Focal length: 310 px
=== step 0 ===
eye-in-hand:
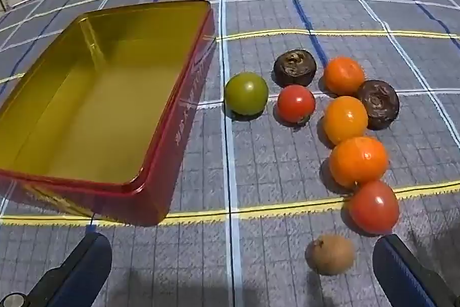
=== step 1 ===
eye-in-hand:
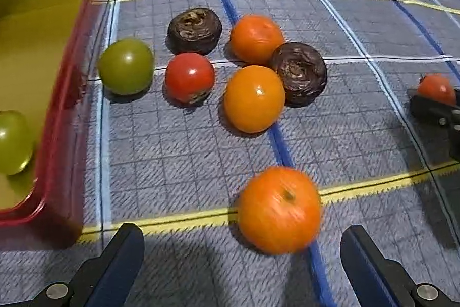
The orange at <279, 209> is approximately 0.040 metres in width.
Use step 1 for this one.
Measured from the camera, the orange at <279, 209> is 0.131 metres away.
